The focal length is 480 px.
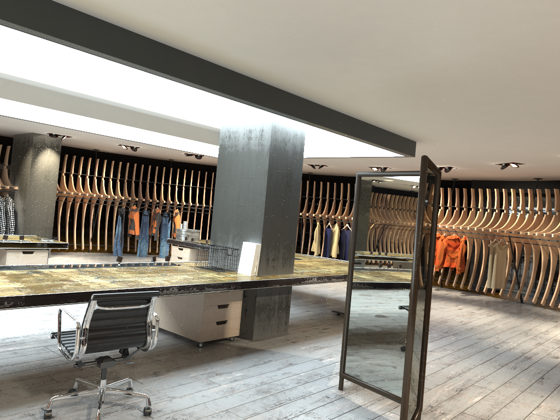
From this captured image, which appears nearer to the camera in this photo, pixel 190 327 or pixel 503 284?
pixel 190 327

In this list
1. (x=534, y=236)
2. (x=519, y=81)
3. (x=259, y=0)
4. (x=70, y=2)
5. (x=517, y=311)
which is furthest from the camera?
(x=534, y=236)

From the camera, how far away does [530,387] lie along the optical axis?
15.5 feet

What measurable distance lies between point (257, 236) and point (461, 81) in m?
2.72

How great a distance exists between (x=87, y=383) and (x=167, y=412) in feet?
1.99

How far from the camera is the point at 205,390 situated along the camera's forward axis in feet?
12.8

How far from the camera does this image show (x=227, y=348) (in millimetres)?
5128

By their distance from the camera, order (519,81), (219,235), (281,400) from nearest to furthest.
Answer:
(281,400) → (519,81) → (219,235)

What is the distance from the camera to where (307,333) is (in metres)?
6.12

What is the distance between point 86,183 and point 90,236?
1417 millimetres

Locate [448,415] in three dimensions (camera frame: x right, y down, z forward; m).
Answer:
(1.33, 1.69, 3.82)

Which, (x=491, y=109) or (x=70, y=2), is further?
(x=491, y=109)

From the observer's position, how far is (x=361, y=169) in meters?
12.3

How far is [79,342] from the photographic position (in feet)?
10.0

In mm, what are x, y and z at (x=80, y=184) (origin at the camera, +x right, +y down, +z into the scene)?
(-5214, -446, 12648)

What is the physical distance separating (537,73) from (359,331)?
101 inches

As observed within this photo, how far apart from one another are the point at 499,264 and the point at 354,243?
24.6 ft

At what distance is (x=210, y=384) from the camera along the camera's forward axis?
13.3ft

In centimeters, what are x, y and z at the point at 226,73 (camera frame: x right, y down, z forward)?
(-50, -120, 452)

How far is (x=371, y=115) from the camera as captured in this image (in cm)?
598

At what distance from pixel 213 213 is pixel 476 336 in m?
4.05

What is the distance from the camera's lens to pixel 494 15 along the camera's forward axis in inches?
115

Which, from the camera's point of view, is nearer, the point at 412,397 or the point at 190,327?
the point at 412,397
